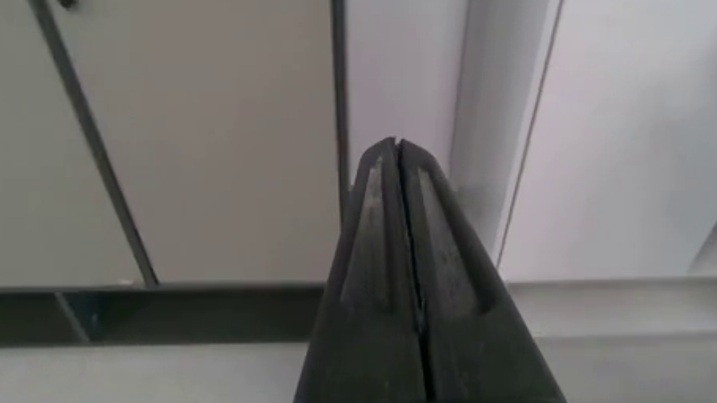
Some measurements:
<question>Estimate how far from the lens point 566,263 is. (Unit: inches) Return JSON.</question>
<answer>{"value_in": 25.2}</answer>
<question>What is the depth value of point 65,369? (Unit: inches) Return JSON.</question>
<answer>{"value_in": 27.6}</answer>
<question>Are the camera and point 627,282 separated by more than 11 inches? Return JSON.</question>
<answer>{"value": true}</answer>
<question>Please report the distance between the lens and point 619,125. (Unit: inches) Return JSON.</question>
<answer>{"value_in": 19.8}</answer>
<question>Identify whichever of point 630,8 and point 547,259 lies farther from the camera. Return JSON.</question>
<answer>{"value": "point 547,259"}</answer>
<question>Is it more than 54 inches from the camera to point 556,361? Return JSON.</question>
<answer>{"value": false}</answer>
